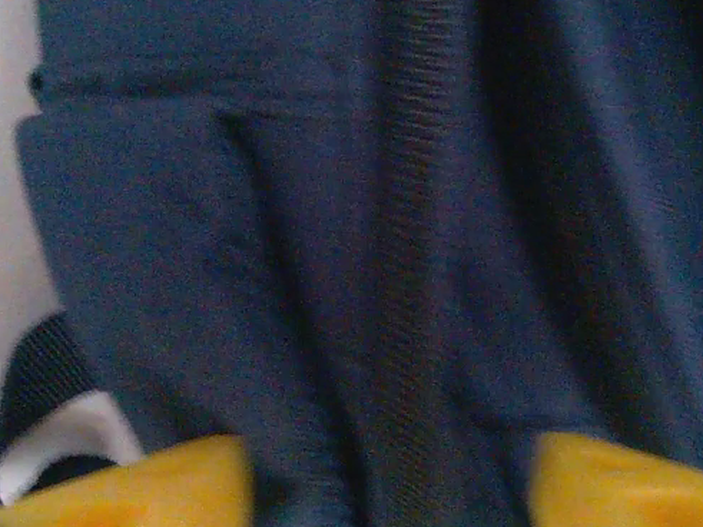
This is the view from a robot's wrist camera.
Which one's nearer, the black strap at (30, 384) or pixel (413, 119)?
pixel (413, 119)
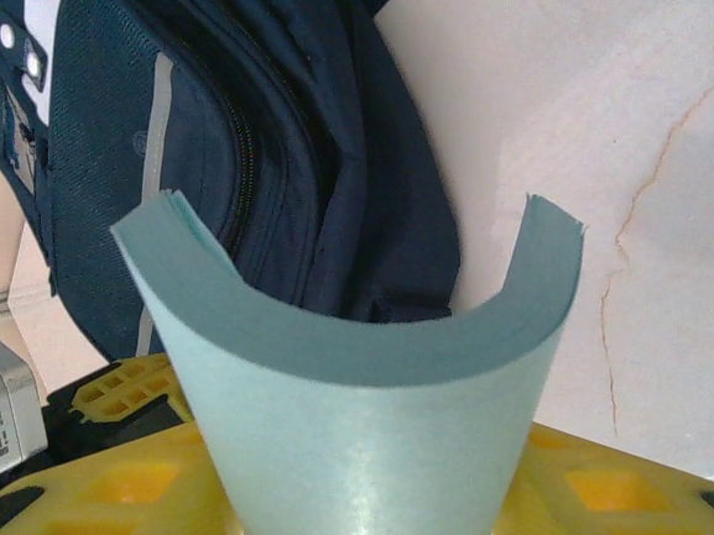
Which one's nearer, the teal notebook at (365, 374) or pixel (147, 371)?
teal notebook at (365, 374)
